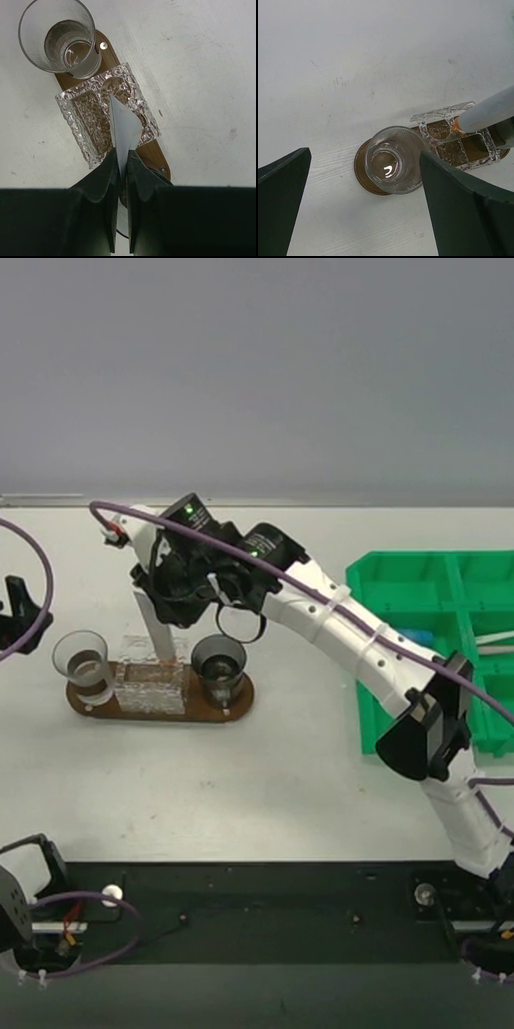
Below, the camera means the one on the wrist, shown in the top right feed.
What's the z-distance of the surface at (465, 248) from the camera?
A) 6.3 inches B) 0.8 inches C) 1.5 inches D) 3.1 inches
D) 3.1 inches
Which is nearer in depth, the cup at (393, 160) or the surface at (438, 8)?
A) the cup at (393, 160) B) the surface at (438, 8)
A) the cup at (393, 160)
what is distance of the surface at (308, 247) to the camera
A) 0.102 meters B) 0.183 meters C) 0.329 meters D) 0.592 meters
C) 0.329 meters
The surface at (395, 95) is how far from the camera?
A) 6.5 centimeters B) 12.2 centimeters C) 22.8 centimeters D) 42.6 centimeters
D) 42.6 centimeters
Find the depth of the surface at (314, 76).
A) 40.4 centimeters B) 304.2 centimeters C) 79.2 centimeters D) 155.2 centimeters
A) 40.4 centimeters
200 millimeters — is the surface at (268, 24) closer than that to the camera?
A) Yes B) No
B) No
